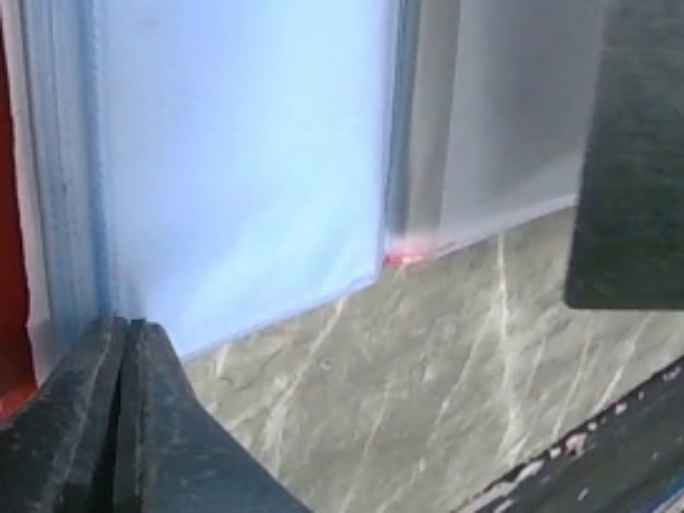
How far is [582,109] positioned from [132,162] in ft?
0.334

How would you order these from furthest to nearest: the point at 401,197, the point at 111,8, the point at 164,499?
the point at 401,197 → the point at 111,8 → the point at 164,499

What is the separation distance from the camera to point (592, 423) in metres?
0.311

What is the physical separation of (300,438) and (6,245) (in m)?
0.096

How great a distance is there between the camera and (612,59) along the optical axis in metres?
0.157

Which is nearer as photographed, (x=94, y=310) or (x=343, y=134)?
(x=94, y=310)

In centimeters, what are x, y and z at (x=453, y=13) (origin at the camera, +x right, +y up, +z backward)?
(1.8, 4.1, -16.9)

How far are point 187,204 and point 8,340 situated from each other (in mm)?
33

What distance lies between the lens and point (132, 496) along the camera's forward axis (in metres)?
0.083

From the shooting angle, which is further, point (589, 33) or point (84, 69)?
point (589, 33)

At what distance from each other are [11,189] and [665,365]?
0.833ft

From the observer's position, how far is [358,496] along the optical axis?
0.775 feet

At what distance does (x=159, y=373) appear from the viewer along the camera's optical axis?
115 millimetres

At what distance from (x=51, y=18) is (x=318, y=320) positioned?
0.097 m

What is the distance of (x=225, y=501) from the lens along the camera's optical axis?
81mm

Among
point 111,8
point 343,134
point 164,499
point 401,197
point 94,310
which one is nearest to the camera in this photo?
point 164,499

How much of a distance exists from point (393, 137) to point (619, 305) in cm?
4.9

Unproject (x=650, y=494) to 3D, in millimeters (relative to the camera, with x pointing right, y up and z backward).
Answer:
(104, -81, -362)

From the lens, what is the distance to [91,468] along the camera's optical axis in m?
0.089

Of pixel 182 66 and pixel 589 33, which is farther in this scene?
pixel 589 33

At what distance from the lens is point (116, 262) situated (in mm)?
138

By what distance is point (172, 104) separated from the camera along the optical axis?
0.133 m

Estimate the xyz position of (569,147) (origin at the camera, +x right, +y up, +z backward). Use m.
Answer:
(0.044, 0.022, -0.203)
